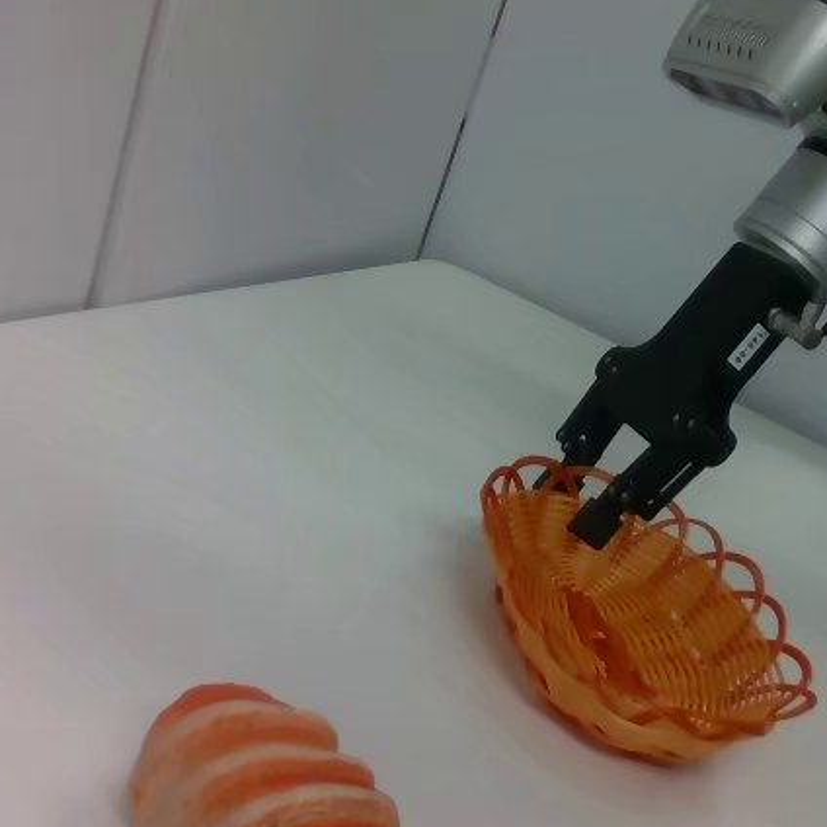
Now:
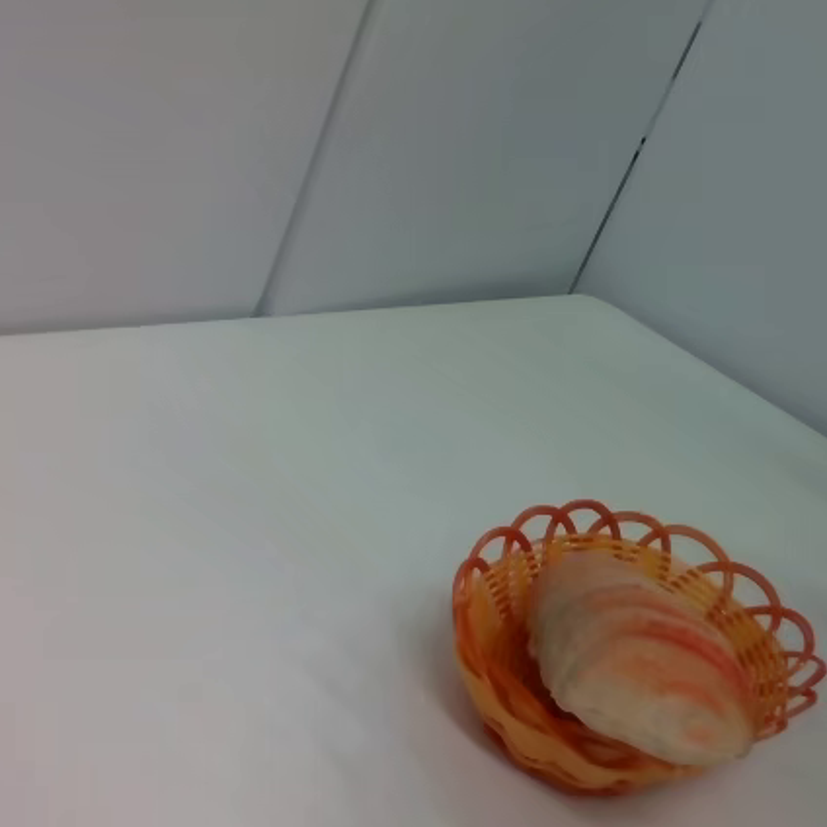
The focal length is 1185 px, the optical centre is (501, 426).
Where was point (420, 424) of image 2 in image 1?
[264, 399]
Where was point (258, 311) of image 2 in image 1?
[87, 302]
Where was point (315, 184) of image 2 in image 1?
[130, 170]
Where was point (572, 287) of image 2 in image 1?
[418, 253]
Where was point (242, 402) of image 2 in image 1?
[75, 395]
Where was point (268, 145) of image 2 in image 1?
[74, 134]
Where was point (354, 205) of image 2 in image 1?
[175, 189]
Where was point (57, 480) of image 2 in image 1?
out of view
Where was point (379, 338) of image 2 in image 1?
[218, 320]
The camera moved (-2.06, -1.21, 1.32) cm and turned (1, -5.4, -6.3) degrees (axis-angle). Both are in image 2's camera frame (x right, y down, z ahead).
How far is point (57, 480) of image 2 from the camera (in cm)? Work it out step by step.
Same point in image 1: out of view, so can't triangulate
Estimated depth ≈ 42.8 cm
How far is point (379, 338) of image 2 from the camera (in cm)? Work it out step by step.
Same point in image 1: (218, 320)
Lens distortion: small
Without the rotation = (218, 320) rotated by (-1, 5.4, 6.3) degrees = (346, 319)
Shift in x = 346 - 379 = -33 px
Pixels from centre = 346 - 501 = -155 px
Depth = (focal length × move right - pixels from centre × move ahead) / shift = (1185 × (-2.06) - (-155) × 1.32) / (-33) = (-2441.1 - (-204.6)) / (-33) = -2236.5 / (-33) = 67.8 cm
